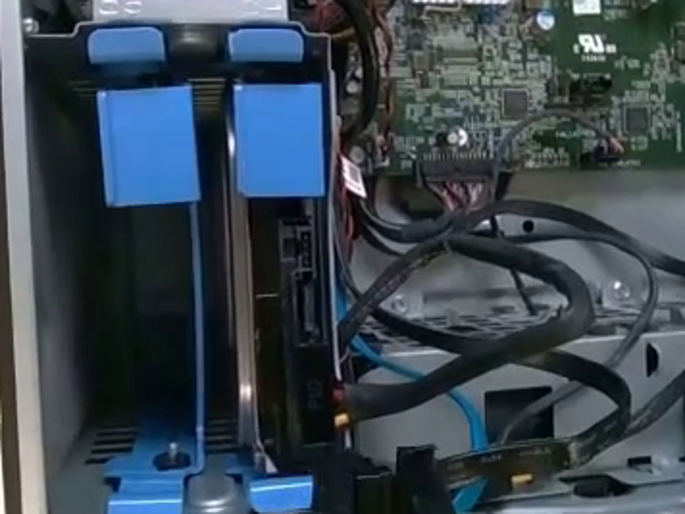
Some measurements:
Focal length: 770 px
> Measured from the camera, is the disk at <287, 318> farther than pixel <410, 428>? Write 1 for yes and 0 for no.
0
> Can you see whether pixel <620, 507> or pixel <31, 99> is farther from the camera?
pixel <620, 507>
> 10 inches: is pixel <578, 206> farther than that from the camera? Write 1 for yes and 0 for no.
1
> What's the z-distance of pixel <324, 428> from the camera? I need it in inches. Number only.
7
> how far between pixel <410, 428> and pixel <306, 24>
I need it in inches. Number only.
5
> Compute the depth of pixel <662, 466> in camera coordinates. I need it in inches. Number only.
10
